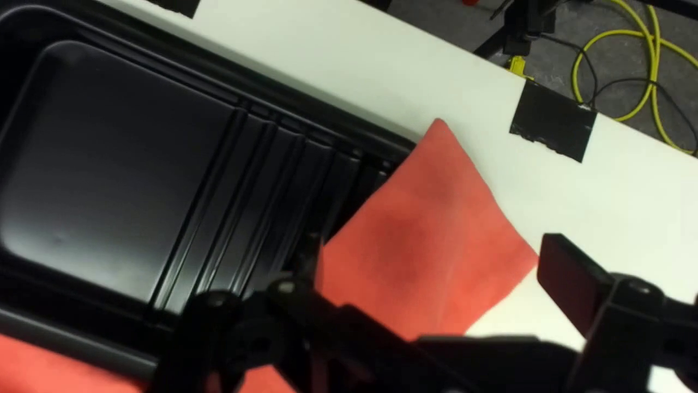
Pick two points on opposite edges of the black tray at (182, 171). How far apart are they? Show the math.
Actual size ≈ 15.4 cm
Edge pixels: (81, 359), (215, 56)
Apparent size = √((215 − 81)² + (359 − 56)²) = 331 px
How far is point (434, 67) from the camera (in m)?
0.233
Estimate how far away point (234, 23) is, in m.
0.219
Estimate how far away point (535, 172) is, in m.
0.240
